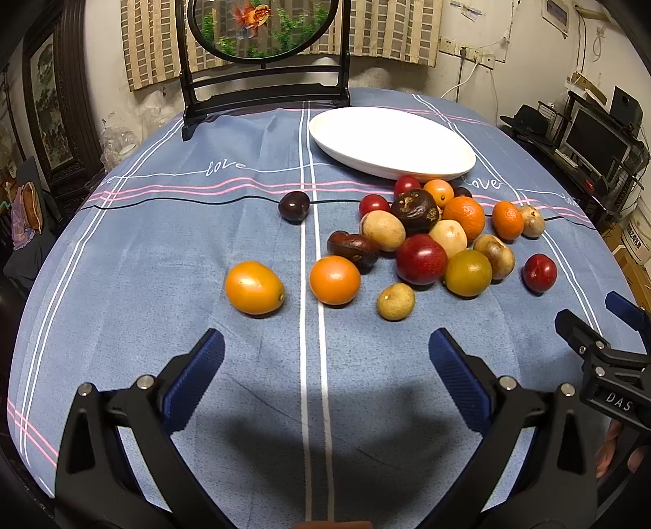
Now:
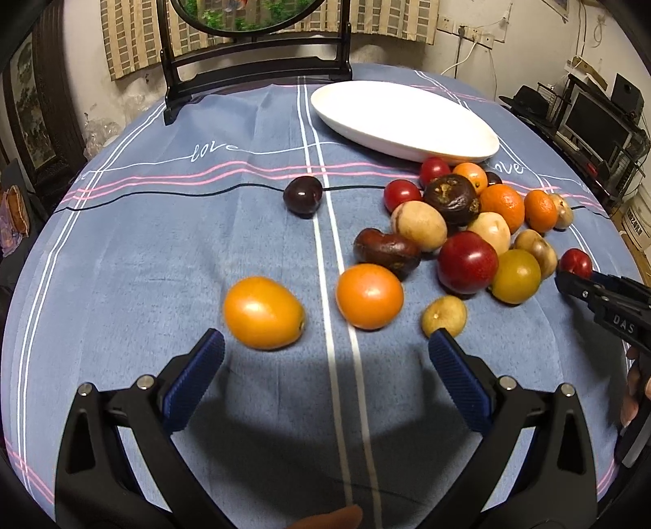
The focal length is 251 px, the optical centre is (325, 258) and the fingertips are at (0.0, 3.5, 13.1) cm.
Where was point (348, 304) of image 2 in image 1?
[317, 284]
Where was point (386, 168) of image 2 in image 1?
[367, 185]
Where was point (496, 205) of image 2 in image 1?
[456, 214]
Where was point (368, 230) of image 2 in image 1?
[338, 231]
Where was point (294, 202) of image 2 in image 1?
[287, 211]
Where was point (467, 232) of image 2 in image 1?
[422, 235]
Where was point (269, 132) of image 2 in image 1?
[272, 153]
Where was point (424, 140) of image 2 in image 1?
[402, 161]
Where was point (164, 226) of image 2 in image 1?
[183, 225]
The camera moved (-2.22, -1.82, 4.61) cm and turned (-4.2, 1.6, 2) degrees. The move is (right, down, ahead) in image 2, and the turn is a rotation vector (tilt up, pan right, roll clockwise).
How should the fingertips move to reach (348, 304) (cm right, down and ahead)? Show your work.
Match in image 1: (317, 284)
Lens distortion: small
With the camera's turn undone = (317, 284) rotated by (4.2, -1.6, -2) degrees = (311, 266)
Disparity in y = 266 − 304 = -38 px
Pixels from centre = 266 − 258 = 8 px
Depth = (focal length × move down − pixels from centre × move ahead) / disparity = (251 × (-1.82) − 8 × 4.61) / (-38) = (-456.82 − 36.88) / (-38) = -493.7 / (-38) = 13.0 cm
Right of the camera = (x − centre x) × depth / focal length = (348 − 325) × 13.0 / 251 = 1.2 cm
Down from the camera = (y − centre y) × depth / focal length = (304 − 258) × 13.0 / 251 = 2.4 cm
From the fingertips = (right, down, depth) − fingertips = (1.2, 2.4, 13.0) − (0.0, 3.5, 13.1) = (1.2, -1.1, -0.1) cm
Would the fingertips close on that exact spot? maybe
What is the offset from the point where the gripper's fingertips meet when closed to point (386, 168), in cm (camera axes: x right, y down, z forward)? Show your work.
Match in image 1: (367, 185)
Lens distortion: too large to triangulate
Depth by eye ≈ 23.0 cm
Right of the camera ≈ 6.0 cm
Down from the camera ≈ -8.8 cm
From the fingertips = (right, down, depth) − fingertips = (6.0, -8.8, 23.0) − (0.0, 3.5, 13.1) = (6.0, -12.3, 9.9) cm
Would the fingertips close on that exact spot? no
